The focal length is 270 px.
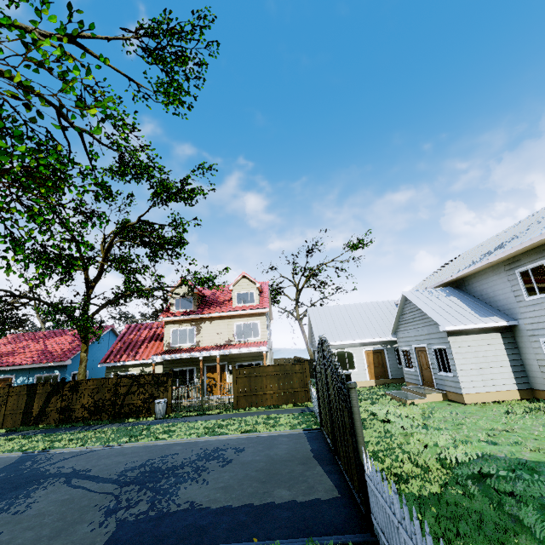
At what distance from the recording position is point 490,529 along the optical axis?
4.30 metres

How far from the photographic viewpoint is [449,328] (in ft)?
41.1

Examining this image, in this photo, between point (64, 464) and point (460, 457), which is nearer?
point (460, 457)

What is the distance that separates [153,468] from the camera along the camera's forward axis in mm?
8453

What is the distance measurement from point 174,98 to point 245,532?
18.6 meters

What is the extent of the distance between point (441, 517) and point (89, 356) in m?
27.3

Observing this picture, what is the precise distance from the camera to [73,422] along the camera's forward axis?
16062 mm

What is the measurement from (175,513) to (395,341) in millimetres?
18789

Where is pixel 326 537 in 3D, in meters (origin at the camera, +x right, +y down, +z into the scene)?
(0.93, 4.59, 4.71)

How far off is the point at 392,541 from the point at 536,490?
3.64 m

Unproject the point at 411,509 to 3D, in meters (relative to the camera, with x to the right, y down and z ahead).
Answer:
(2.65, 4.51, 5.18)

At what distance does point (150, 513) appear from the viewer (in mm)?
5906

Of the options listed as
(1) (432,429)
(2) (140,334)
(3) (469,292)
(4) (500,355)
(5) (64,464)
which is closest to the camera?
(1) (432,429)

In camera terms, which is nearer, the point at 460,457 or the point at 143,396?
the point at 460,457

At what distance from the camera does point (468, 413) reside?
1066 cm

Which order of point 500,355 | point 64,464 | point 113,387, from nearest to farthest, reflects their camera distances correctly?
point 64,464 < point 500,355 < point 113,387

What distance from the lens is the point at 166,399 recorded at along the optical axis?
15875mm

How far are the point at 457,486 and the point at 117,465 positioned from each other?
9.76 meters

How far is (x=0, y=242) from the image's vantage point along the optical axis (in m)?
10.5

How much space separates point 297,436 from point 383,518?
280 inches

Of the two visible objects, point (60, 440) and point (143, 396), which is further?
point (143, 396)

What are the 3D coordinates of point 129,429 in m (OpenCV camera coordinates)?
(-7.05, 7.72, 13.38)

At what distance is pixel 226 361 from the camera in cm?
2045
